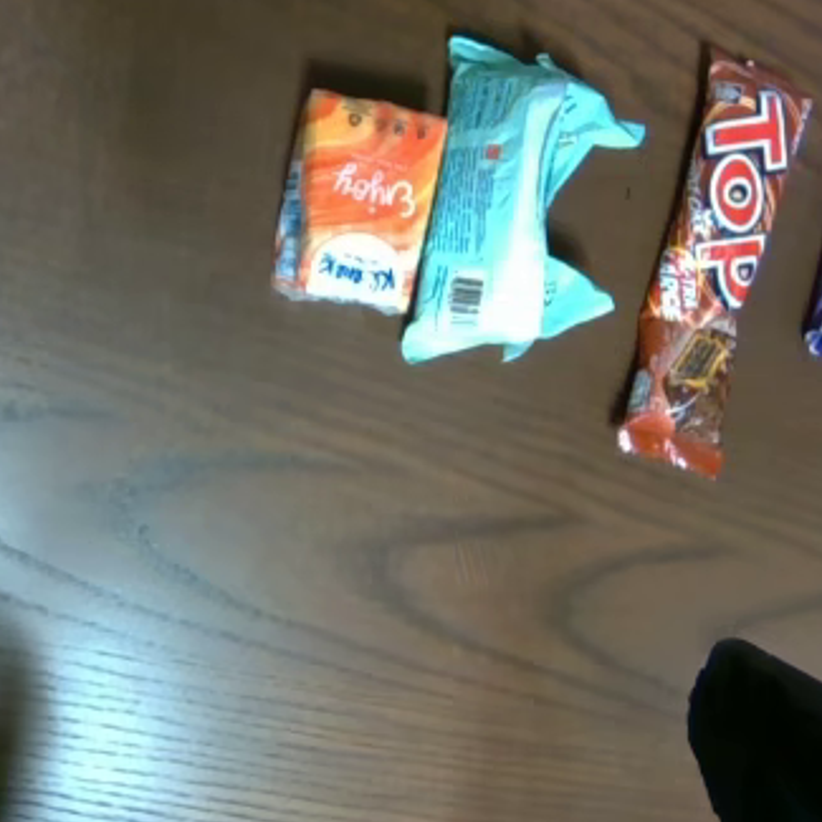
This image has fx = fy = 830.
- Give the up/down error between the gripper's forward axis and the orange box located at (362, 203), measured in the wrist camera view. Roughly is fine.
- Up 3 mm
- Where is the orange box located at (362, 203) left-right relative to the gripper fingers, and how far?
Options: right 24 mm | left 24 mm
- right 24 mm
- How far forward until the jaws are level with the orange box located at (362, 203)?
Options: 226 mm | 402 mm
- 226 mm
